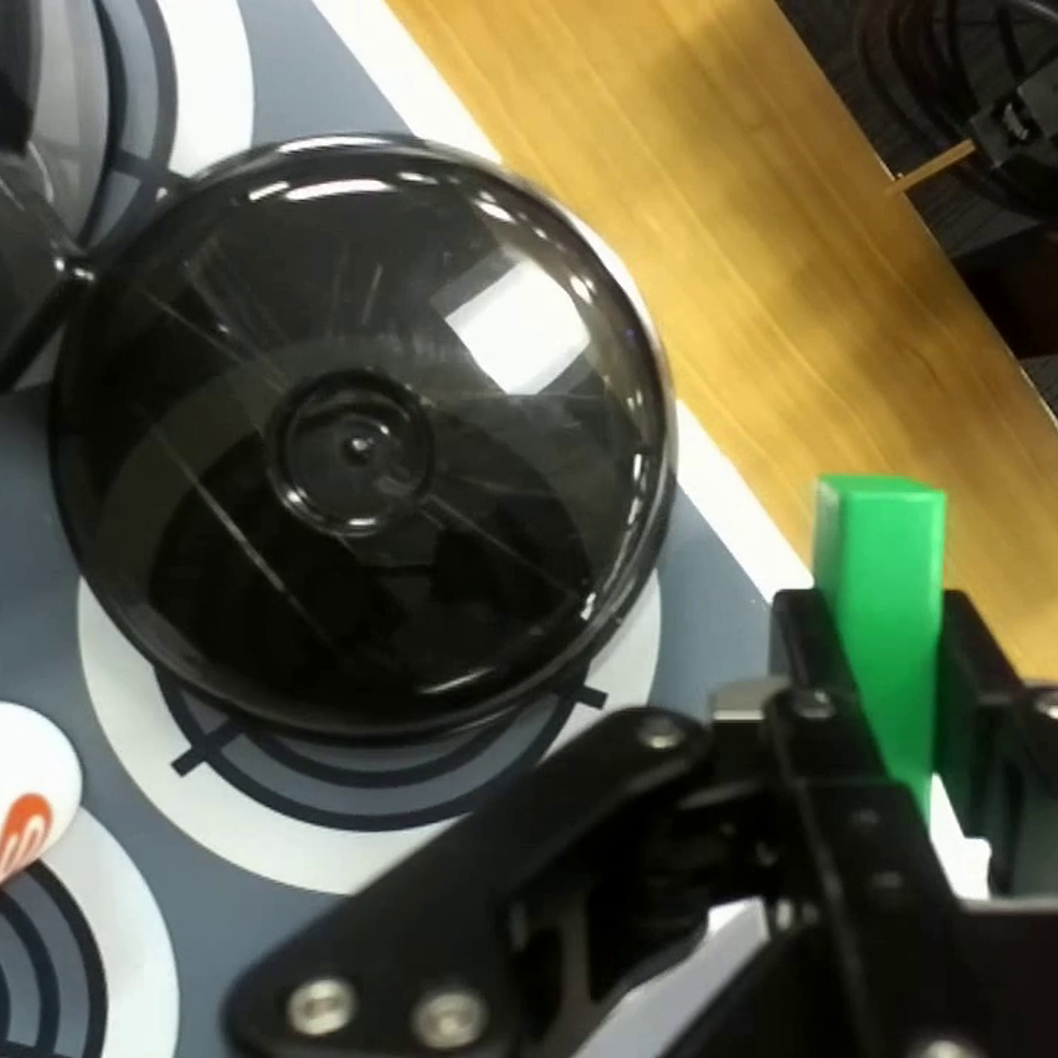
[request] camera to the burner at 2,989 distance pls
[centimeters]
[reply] approximately 22.3 cm
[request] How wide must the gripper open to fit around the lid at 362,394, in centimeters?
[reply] approximately 11.8 cm
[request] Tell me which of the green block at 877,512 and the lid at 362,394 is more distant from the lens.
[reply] the lid
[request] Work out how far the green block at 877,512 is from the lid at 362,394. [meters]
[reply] approximately 0.101 m
